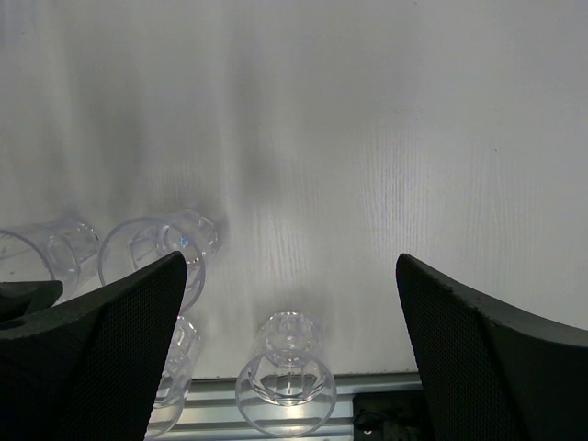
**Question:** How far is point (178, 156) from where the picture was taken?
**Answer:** 0.345 metres

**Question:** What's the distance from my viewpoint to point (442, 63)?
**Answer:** 0.326 metres

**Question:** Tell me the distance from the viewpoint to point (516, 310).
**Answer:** 0.091 metres

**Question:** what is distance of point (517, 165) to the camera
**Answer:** 0.342 metres

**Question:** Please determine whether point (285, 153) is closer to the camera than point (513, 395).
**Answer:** no

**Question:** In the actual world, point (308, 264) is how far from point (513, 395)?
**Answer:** 0.293 metres

